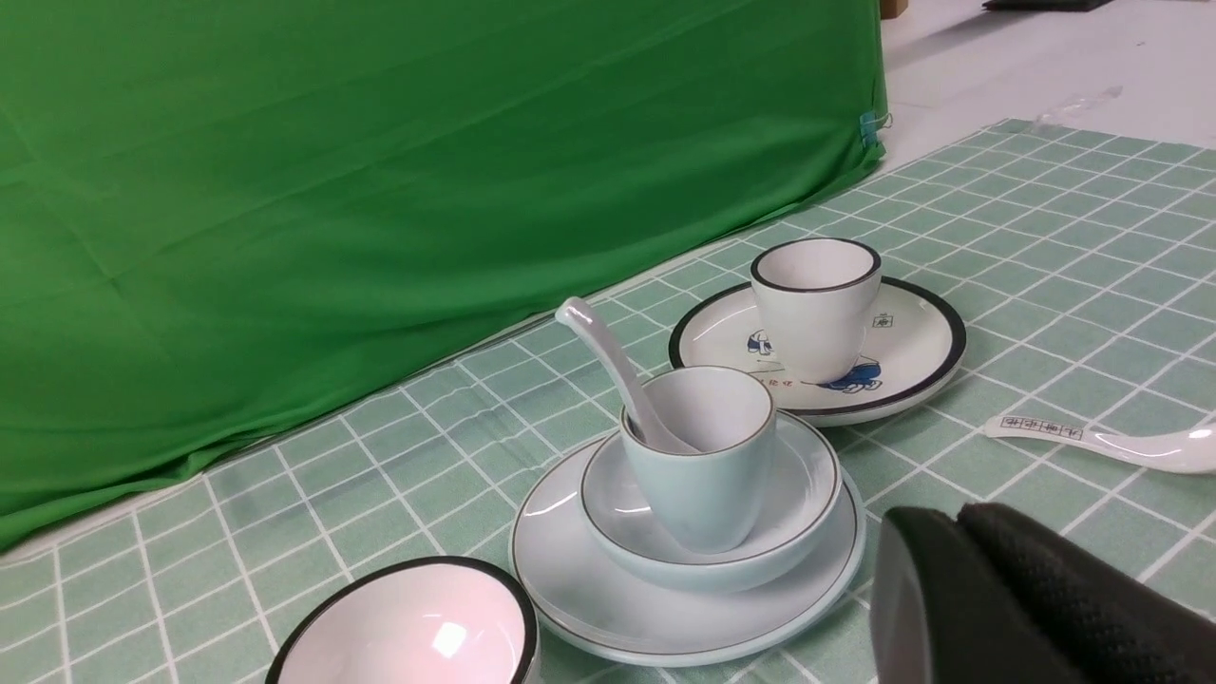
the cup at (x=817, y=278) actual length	9.4 cm
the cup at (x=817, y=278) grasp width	6.6 cm
